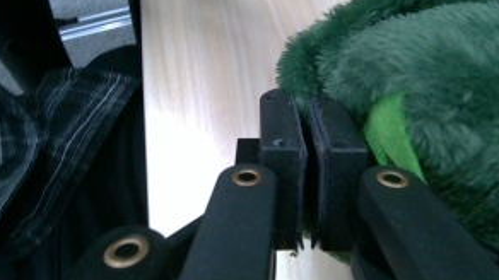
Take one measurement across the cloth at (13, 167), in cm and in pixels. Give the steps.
Real span ≈ 10.2 cm
Endpoints: (8, 260), (17, 98)
Apparent span = √((17 - 8)² + (260 - 98)²) = 162 px
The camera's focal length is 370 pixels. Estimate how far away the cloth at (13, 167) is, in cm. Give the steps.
Distance from the camera = focal length · real span / apparent span = 370 · 10.2 / 162 = 23.3 cm
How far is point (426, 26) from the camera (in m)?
0.083
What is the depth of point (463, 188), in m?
0.076
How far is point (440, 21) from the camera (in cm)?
8.3
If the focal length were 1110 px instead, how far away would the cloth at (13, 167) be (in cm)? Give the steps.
Distance from the camera = focal length · real span / apparent span = 1110 · 10.2 / 162 = 69.9 cm
